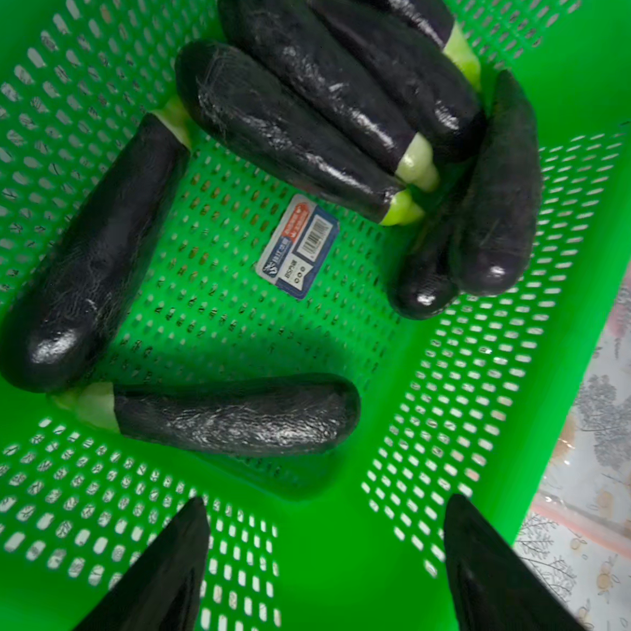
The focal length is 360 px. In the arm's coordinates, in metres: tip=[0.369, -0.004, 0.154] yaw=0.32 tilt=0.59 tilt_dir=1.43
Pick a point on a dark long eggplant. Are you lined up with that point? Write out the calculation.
Dark long eggplant: at (59, 326)
Going straight down, the gripper lands at: (269, 422)
Error right in the image: about -0.092 m
Error up in the image: about 0.045 m
Image right, in the arm's axes = (cos(yaw), sin(yaw)) = (cos(0.32), sin(0.32)) = (0.949, 0.315)
Image up, in the arm's axes = (-sin(yaw), cos(yaw)) = (-0.315, 0.949)
Move = error right * image right + error up * image up = -0.092 * (0.949, 0.315) + 0.045 * (-0.315, 0.949) = (-0.101, 0.014) m
Goal = tip + move = (0.369, -0.004) + (-0.101, 0.014) = (0.268, 0.010) m
Distance to move = sqrt((-0.101)^2 + 0.014^2) = 0.102 m
Lined up (within 0.02 m)? 0.102 >= 0.02, so no
